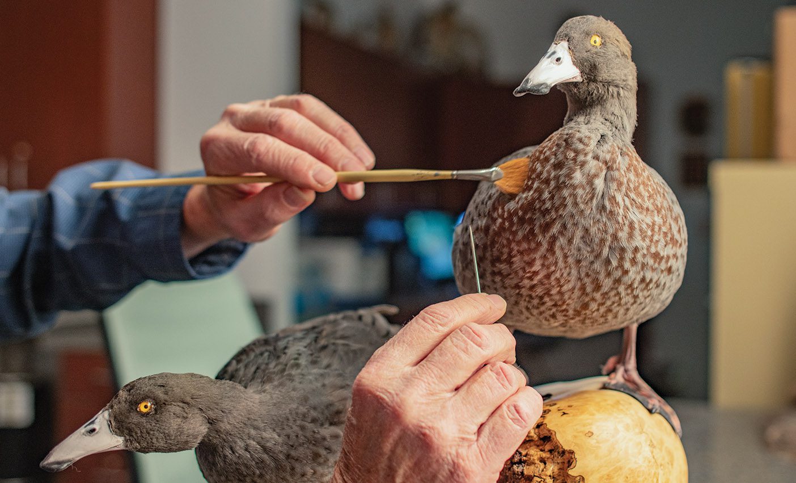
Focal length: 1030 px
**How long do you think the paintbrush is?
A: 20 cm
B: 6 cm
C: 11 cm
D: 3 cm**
A

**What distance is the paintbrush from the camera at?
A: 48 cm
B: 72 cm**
A

